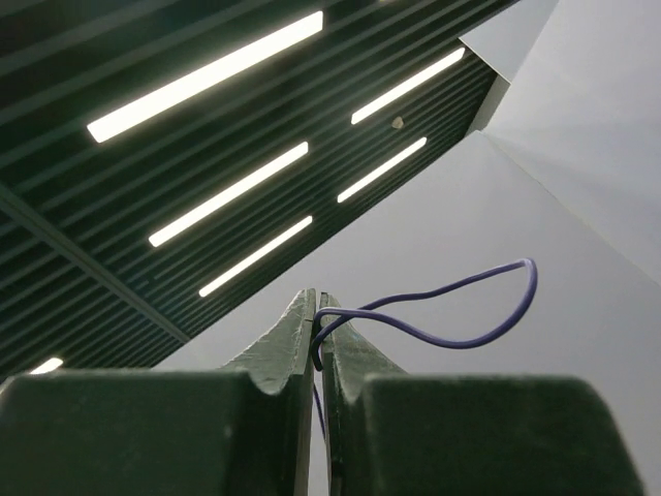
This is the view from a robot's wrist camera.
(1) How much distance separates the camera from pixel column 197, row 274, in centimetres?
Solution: 365.4
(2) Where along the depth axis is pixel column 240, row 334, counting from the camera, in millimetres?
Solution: 806
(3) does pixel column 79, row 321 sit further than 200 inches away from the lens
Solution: No.
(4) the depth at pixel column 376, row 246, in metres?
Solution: 0.893
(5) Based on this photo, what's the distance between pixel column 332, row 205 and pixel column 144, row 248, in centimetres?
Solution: 189.4
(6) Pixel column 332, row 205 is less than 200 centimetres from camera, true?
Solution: No.
